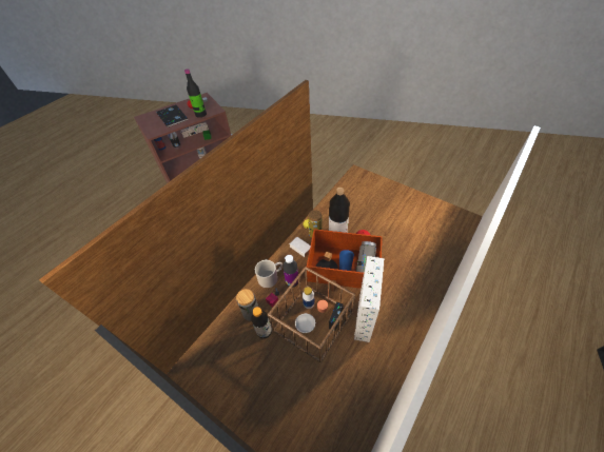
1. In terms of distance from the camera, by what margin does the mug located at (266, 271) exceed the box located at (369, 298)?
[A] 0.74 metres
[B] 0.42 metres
[B]
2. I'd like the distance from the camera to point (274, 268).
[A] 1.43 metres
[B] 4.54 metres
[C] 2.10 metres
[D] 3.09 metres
[A]
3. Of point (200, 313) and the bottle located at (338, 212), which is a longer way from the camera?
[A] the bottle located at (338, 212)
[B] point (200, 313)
[B]
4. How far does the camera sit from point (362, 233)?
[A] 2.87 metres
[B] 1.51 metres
[B]
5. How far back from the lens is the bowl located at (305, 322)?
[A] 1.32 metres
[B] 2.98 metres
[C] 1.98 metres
[A]
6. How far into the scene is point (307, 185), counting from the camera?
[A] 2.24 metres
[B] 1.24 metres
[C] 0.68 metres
[A]
